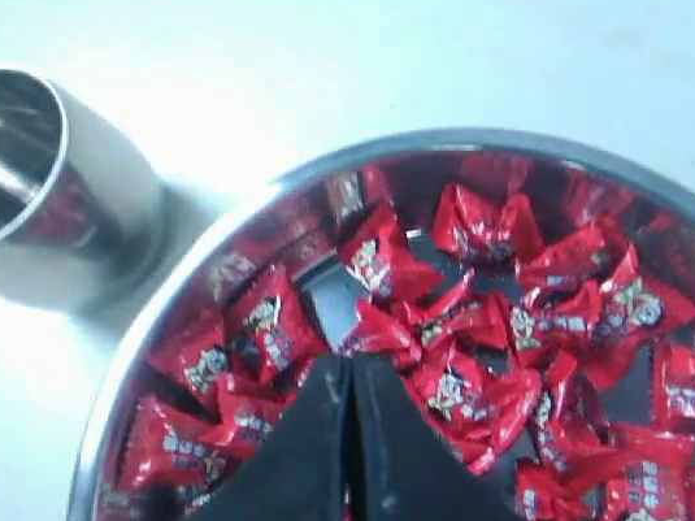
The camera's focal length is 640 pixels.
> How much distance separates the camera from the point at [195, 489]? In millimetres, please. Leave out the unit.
230
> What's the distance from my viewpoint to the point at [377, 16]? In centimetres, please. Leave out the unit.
29.3
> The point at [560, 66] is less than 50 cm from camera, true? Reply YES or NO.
YES.
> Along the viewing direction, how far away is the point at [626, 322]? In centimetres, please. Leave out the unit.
20.9
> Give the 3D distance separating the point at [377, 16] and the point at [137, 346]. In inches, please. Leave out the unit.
7.1
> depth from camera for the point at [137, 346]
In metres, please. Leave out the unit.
0.225
